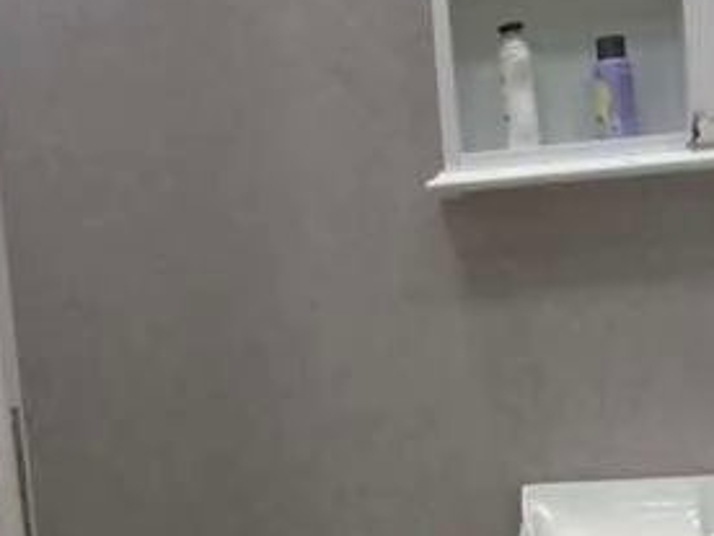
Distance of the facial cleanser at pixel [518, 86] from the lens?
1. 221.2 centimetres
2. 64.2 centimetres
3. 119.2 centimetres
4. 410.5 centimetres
3
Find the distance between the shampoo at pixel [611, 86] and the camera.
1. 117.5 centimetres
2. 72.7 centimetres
1
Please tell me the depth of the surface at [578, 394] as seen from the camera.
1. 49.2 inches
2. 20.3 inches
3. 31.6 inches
1
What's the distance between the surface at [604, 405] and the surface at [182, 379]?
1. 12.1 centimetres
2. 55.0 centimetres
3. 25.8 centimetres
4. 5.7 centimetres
2
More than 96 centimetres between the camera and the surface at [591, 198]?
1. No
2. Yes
2
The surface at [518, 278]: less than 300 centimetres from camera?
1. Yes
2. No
1
